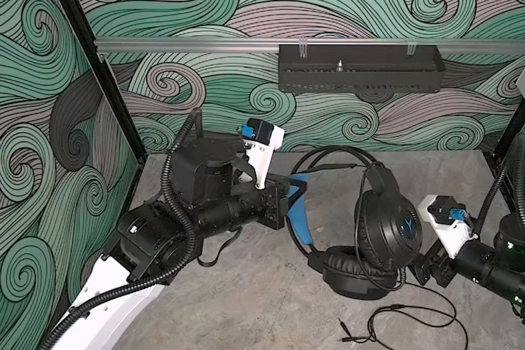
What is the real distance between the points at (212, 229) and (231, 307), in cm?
51.0
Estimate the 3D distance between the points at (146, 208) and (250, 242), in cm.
61.5
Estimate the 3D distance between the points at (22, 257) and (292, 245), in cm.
59.9
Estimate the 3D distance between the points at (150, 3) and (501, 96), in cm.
100.9
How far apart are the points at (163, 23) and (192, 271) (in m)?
0.636
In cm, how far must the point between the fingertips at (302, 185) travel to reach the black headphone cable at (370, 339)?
45.4
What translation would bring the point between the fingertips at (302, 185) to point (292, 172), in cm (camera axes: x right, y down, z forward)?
-1.6, -1.9, -2.6
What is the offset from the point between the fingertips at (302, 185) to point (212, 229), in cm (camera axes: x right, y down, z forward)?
-11.2, 5.5, -13.5
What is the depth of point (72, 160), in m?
0.924
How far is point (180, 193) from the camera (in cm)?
42.6
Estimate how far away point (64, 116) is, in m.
0.897
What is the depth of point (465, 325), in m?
0.877
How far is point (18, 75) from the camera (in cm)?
75.5
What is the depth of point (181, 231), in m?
0.414
